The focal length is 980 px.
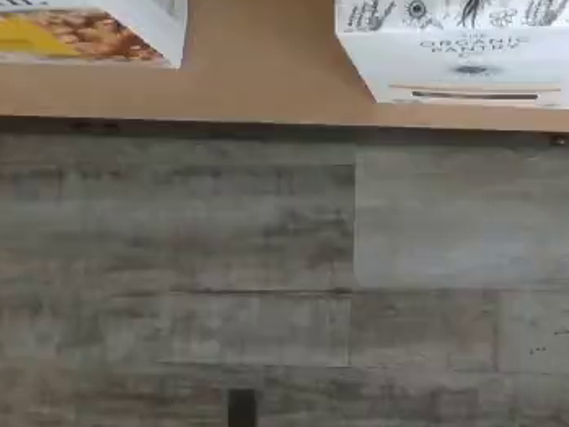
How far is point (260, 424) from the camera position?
0.67 m

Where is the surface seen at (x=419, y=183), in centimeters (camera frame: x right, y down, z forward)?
(9.1, -2.0, 65.6)

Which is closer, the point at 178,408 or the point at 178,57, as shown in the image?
the point at 178,57

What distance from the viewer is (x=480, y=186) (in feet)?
2.12

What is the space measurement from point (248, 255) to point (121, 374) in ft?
0.38

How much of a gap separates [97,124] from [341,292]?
19.3cm

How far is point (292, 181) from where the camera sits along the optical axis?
2.209ft

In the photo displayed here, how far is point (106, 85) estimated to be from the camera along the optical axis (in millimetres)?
625

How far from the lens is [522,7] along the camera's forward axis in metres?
0.40

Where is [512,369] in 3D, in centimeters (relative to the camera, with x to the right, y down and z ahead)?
(14.8, 10.1, 63.4)

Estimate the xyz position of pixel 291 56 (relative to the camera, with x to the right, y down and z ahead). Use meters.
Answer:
(0.004, -0.097, 0.603)

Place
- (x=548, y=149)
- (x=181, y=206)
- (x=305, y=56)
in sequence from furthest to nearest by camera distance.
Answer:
(x=181, y=206), (x=548, y=149), (x=305, y=56)

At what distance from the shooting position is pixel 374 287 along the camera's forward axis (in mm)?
656

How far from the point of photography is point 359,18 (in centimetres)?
41.1

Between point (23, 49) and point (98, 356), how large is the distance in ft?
0.72

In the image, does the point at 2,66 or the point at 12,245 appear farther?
the point at 12,245

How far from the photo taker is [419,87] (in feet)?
1.72

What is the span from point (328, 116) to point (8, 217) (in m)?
0.25

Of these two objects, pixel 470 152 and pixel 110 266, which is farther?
pixel 110 266

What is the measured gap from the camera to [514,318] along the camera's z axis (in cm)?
63.6

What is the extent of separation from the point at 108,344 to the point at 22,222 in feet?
0.34

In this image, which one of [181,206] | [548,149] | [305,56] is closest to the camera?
[305,56]

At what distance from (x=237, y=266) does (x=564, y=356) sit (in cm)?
22.6
